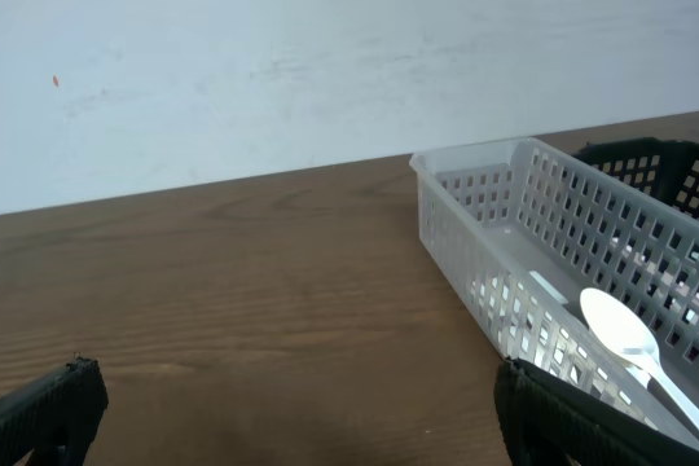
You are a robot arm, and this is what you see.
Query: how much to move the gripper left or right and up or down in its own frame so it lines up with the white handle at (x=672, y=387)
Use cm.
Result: 22.9 cm right, 12.2 cm down
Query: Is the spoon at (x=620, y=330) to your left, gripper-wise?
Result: No
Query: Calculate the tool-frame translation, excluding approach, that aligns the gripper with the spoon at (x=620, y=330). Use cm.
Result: 21.7 cm right, 10.8 cm down
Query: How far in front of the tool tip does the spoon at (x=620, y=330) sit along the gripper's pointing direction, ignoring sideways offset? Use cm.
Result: Roughly 15.0 cm
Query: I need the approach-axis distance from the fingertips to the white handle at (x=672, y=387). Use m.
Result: Roughly 0.115 m
